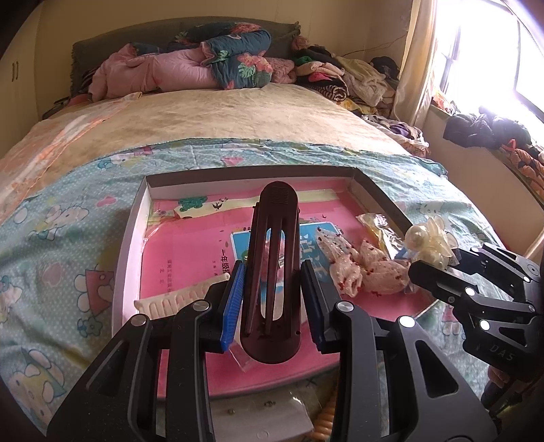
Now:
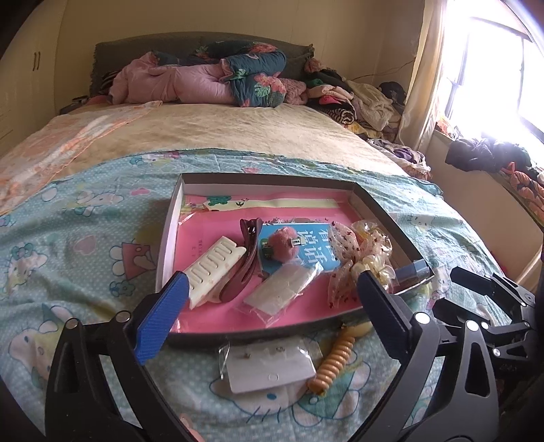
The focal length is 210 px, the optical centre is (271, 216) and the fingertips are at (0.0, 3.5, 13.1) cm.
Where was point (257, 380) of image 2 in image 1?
[245, 439]
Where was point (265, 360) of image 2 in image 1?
[252, 417]
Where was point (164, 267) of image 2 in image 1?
[123, 302]
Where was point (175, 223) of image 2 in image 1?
[140, 240]
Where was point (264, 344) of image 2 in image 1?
[249, 397]
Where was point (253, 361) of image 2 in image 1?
[238, 418]
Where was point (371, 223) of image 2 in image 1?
[377, 216]
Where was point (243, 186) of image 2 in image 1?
[221, 183]
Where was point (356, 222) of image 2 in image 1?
[360, 216]
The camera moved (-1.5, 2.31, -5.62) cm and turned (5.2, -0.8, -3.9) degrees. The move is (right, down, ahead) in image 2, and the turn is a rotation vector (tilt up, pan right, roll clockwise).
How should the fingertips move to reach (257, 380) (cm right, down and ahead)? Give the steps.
Match in image 1: (245, 439)
Lens distortion: too large to triangulate
Depth ≈ 11.6 cm
Right of the camera ≈ -1.0 cm
Down from the camera ≈ 11.8 cm
Offset = (right, down, depth) − fingertips = (-1.0, 11.8, 11.6) − (0.0, 3.5, 13.1) = (-1.0, 8.3, -1.5) cm
Between the fingers? no
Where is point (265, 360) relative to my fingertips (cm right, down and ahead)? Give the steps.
Match in image 1: (252, 417)
Lens distortion: too large to triangulate
Depth ≈ 13.0 cm
Right of the camera ≈ -0.4 cm
Down from the camera ≈ 10.8 cm
Offset = (right, down, depth) − fingertips = (-0.4, 10.8, 13.0) − (0.0, 3.5, 13.1) = (-0.4, 7.3, -0.1) cm
Between the fingers? no
